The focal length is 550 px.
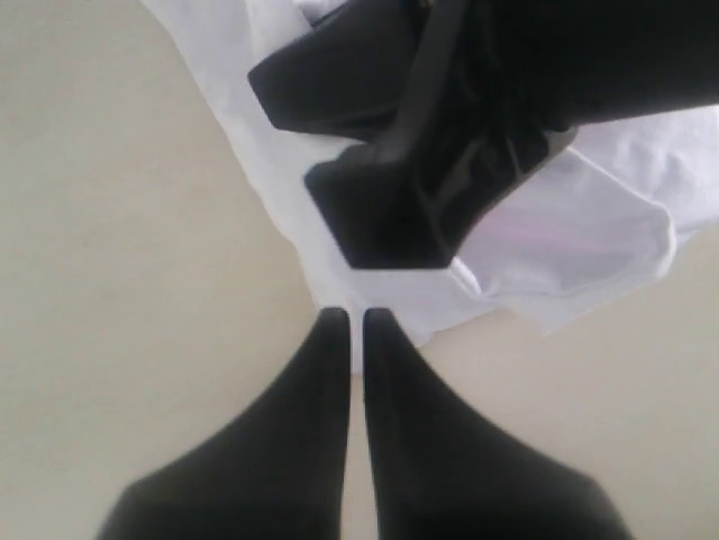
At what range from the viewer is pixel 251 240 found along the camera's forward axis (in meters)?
0.284

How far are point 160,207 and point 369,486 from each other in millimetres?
178

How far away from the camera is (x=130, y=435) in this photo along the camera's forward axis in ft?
0.923

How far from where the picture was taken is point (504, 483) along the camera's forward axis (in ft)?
0.211

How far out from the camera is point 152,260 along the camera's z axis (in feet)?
0.924

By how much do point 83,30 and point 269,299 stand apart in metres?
0.163

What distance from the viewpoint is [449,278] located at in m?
0.275

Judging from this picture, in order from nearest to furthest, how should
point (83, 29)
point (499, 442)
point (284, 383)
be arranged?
point (499, 442), point (284, 383), point (83, 29)

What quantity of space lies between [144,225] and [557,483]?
10.08 inches

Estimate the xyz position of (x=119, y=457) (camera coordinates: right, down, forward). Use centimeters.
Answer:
(-12.0, 10.7, 28.1)

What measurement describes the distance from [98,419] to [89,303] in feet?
0.191

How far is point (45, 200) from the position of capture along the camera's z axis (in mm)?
279

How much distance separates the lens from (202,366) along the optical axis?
0.282 meters

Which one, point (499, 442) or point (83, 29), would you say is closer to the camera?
point (499, 442)

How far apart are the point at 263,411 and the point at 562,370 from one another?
243 mm

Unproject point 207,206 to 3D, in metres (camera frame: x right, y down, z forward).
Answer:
(-0.077, -0.020, 0.282)

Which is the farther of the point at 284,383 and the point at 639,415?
the point at 639,415

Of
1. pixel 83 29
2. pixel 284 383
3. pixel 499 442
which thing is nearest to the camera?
pixel 499 442

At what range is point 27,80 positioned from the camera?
0.278 m

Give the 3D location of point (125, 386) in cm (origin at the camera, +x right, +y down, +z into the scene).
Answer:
(-11.7, 7.1, 28.1)

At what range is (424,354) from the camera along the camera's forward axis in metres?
0.289

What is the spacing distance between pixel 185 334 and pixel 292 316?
0.055 m

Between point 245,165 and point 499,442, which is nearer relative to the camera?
point 499,442
